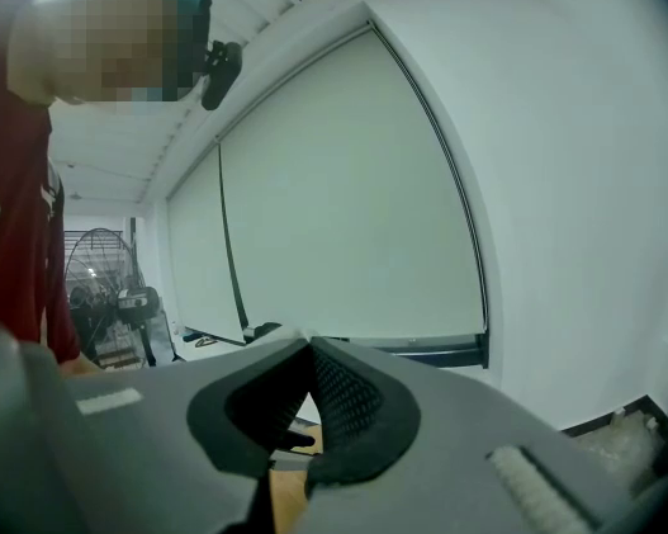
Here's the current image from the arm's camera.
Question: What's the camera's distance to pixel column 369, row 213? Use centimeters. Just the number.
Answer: 97.1

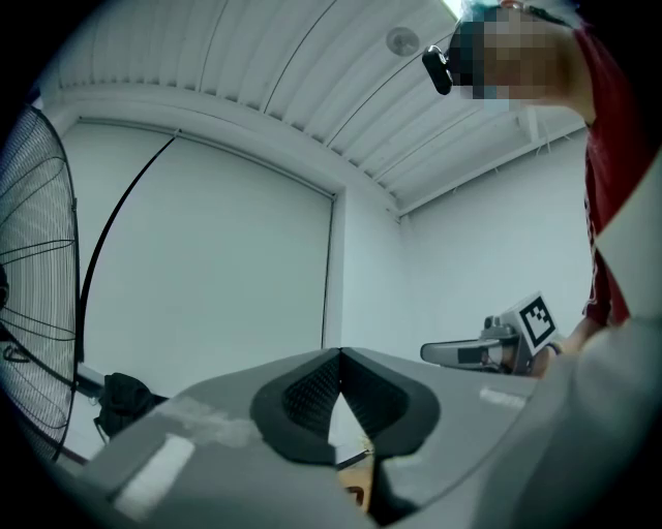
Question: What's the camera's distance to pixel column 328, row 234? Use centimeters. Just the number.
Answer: 150.4

